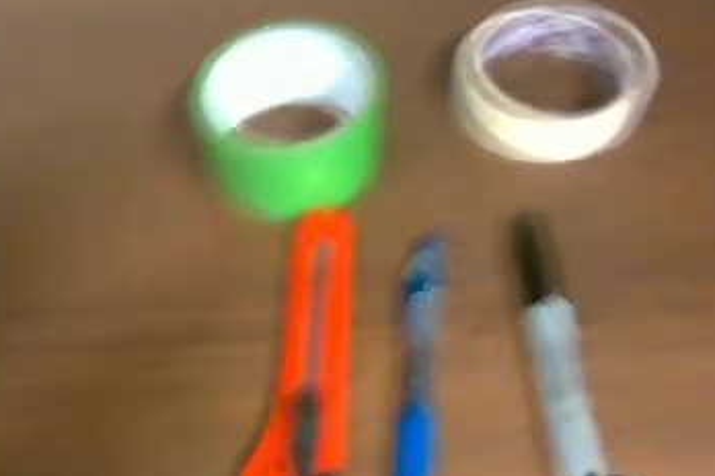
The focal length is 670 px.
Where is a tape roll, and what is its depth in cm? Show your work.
Location: (298, 62)
Edges: (270, 24), (314, 208)
Size in pixels = √((314 - 270)² + (208 - 24)²) = 189 px
True size ≈ 9.8 cm
Depth = focal length × true size / size in pixels = 670 × 9.8 / 189 = 34.7 cm
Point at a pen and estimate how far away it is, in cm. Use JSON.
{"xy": [549, 310], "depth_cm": 29.7}
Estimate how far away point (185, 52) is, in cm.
41.8
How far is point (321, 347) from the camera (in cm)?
30.1
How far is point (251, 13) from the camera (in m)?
0.430
